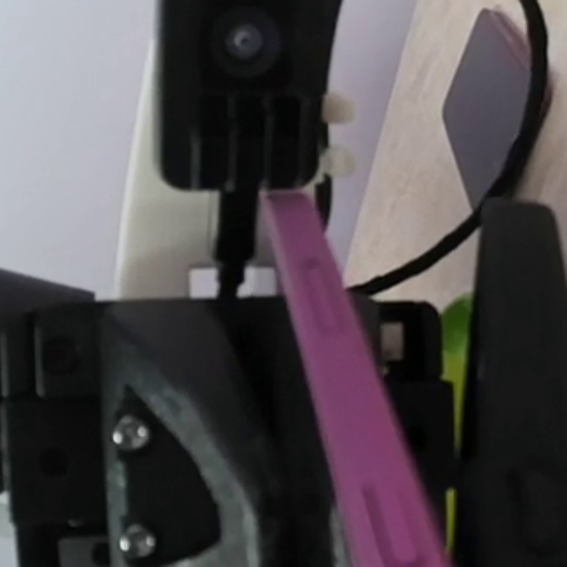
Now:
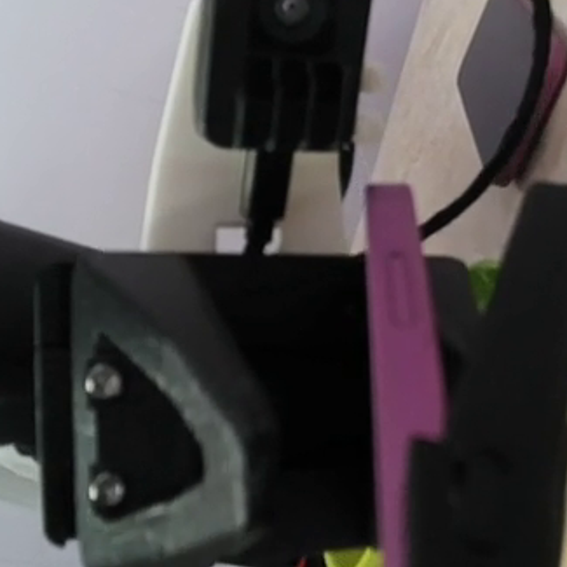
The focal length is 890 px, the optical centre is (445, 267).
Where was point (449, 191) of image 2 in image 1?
[438, 226]
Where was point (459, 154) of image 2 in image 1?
[445, 188]
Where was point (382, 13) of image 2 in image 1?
[368, 46]
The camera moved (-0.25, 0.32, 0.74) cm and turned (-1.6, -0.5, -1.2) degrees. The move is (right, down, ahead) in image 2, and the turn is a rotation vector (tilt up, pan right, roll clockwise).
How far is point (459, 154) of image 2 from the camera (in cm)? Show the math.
Same point in image 1: (445, 188)
Lens distortion: small
Corrected for the turn = (445, 188) rotated by (1.6, 0.5, 1.2) degrees = (455, 163)
Disparity in y = 163 − 154 = 9 px, too small to triangulate
Depth ≈ 50.2 cm
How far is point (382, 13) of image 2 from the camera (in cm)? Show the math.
Same point in image 1: (368, 46)
Lens distortion: too large to triangulate
Depth ≈ 72.6 cm
